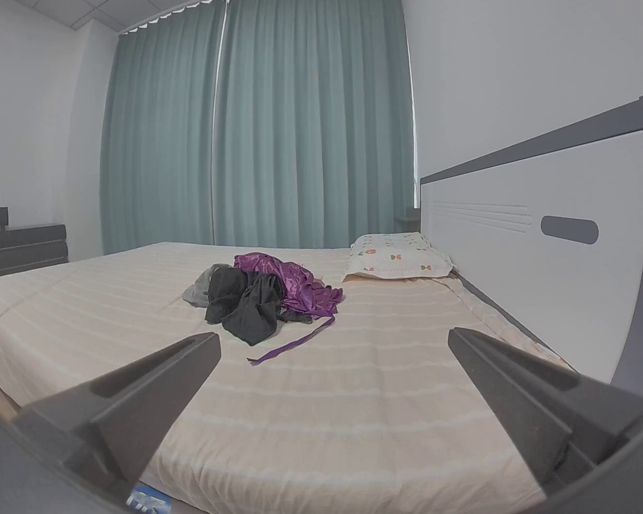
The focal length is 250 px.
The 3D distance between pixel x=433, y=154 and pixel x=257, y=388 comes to 134cm.
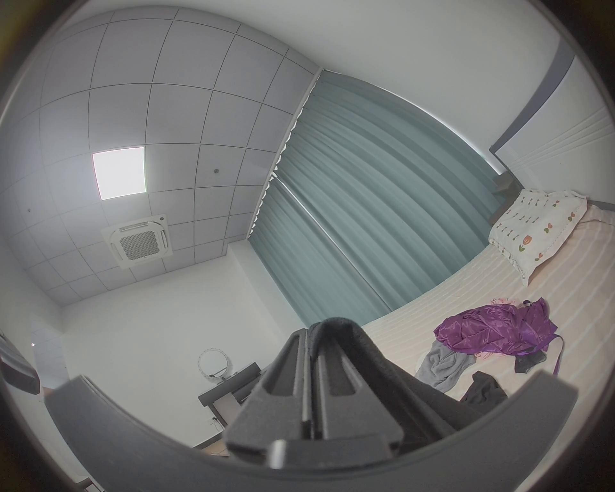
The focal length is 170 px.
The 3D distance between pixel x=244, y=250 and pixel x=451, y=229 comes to 339cm.
